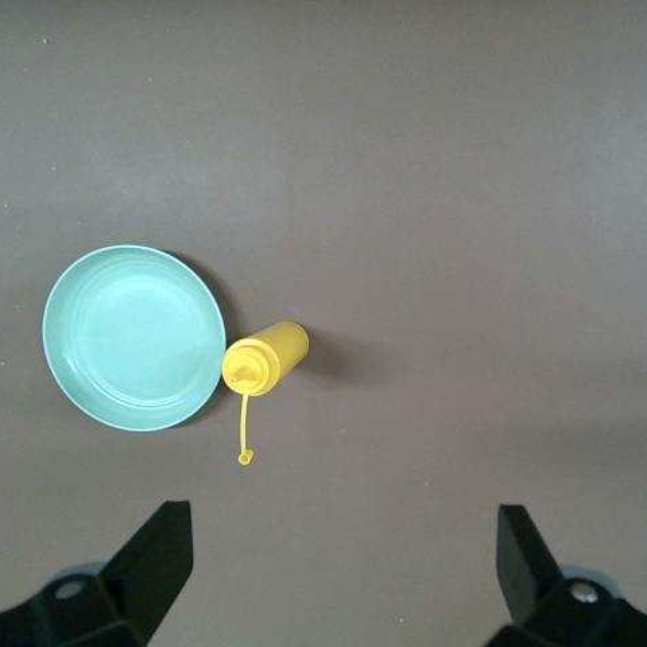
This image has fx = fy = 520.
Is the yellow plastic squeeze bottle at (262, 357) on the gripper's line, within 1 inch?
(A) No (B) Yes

A

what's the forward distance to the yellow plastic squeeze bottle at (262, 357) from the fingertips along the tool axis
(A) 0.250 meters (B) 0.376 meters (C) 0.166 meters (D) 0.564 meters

A

